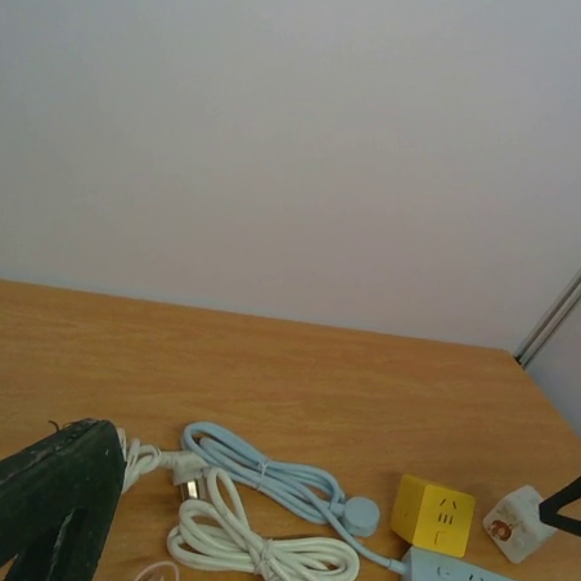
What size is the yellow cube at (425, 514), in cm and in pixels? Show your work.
Physical span ≈ 7.7 cm
Edge pixels: (395, 505), (470, 529)
Span in pixels = √((470 - 395)² + (529 - 505)²) = 79 px
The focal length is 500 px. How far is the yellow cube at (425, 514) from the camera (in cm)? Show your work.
Distance from the camera = focal length × physical span / span in pixels = 500 × 7.7 / 79 = 48.7 cm
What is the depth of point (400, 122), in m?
0.643
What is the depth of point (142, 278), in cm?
65.0
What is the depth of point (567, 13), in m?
0.637
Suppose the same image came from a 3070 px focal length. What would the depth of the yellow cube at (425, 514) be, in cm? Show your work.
Distance from the camera = focal length × physical span / span in pixels = 3070 × 7.7 / 79 = 299.2 cm
